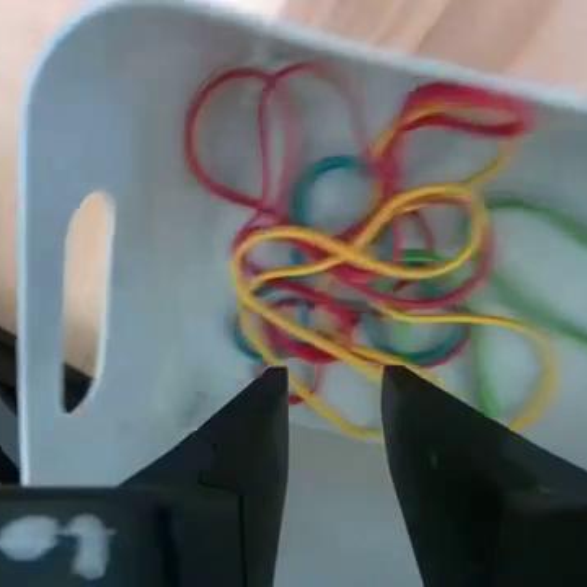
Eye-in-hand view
Expressed in the hand's own frame, the displacement to the bin located at (93, 163) is 5.0cm left, 4.5cm up and 1.3cm forward.
